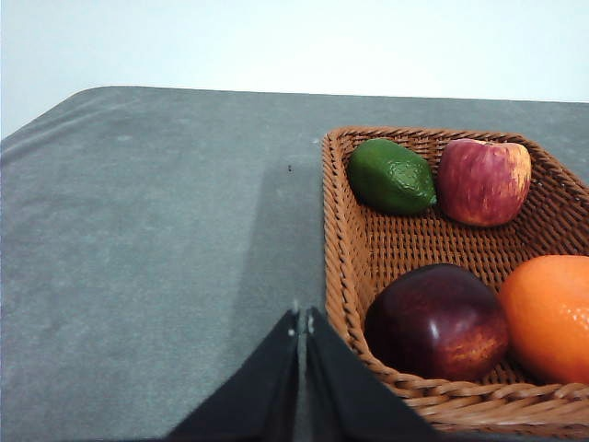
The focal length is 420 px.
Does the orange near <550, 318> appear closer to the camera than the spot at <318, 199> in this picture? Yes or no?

Yes.

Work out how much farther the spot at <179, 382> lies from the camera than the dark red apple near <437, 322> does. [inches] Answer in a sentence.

Measured from the camera, the spot at <179, 382> sits behind the dark red apple near <437, 322> by 1.7 inches.

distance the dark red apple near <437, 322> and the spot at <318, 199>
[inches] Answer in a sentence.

The actual distance between the dark red apple near <437, 322> and the spot at <318, 199> is close to 9.3 inches.

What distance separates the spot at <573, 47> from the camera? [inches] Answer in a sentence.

The spot at <573, 47> sits 25.7 inches from the camera.

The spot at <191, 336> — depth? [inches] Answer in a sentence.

The distance from the camera to the spot at <191, 336> is 10.5 inches.

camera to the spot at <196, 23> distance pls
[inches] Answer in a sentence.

The spot at <196, 23> lies at roughly 25.5 inches from the camera.

